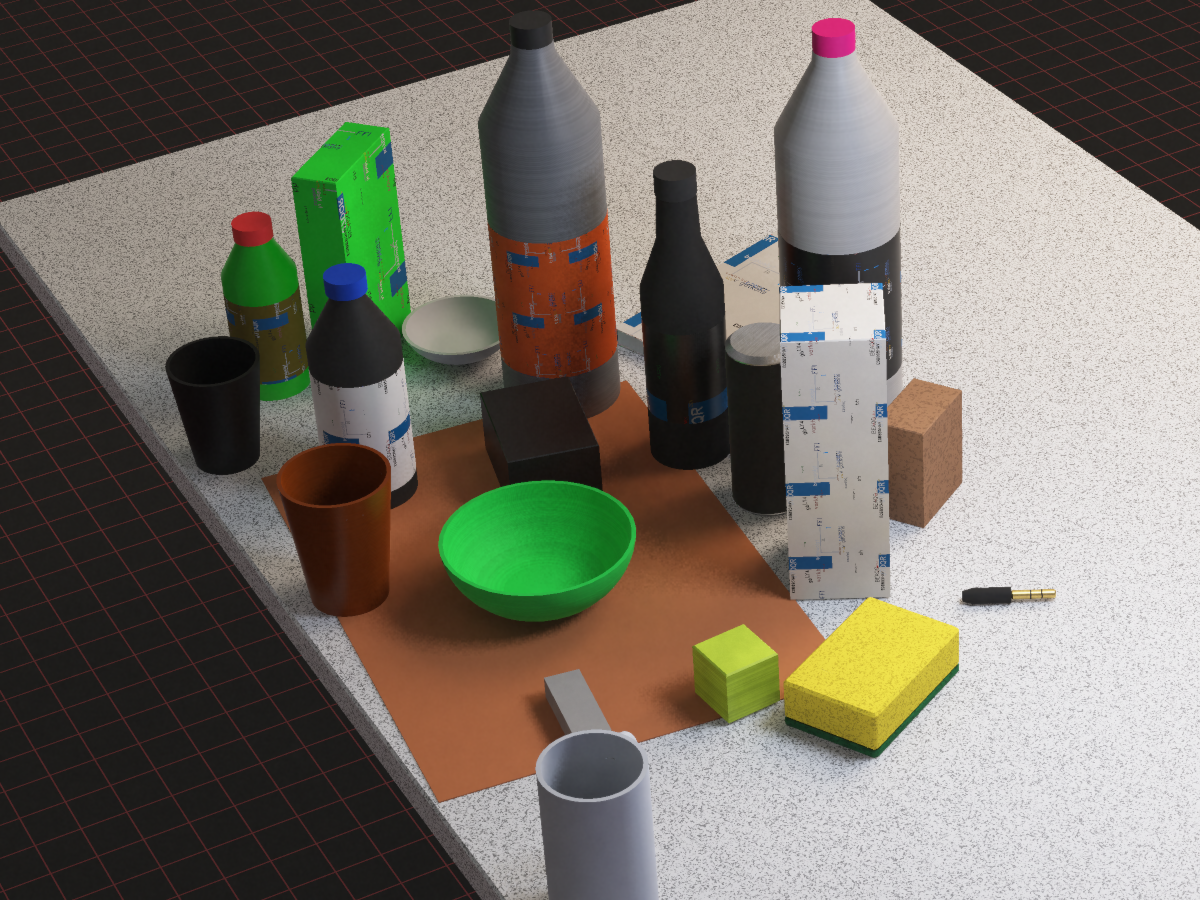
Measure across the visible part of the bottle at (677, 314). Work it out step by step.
Actual size ≈ 5.9 cm
Opposite edges: (641, 317), (724, 312)
Size in pixels = √((724 - 641)² + (317 - 312)²) = 83 px
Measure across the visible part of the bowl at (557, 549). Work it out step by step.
Actual size ≈ 13.3 cm
Opposite edges: (440, 556), (634, 545)
Size in pixels = √((634 - 440)² + (556 - 545)²) = 194 px
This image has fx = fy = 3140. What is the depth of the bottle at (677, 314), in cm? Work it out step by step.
Distance = focal length × actual size / size in pixels = 3140 × 5.9 / 83 = 223.2 cm
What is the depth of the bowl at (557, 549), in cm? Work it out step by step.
Distance = focal length × actual size / size in pixels = 3140 × 13.3 / 194 = 215.3 cm
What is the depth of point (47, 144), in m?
4.225
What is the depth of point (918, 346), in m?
2.399
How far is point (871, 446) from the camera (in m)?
2.066
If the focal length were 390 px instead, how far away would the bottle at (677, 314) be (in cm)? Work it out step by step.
Distance = focal length × actual size / size in pixels = 390 × 5.9 / 83 = 27.7 cm
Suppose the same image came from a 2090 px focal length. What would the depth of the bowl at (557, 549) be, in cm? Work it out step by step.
Distance = focal length × actual size / size in pixels = 2090 × 13.3 / 194 = 143.3 cm
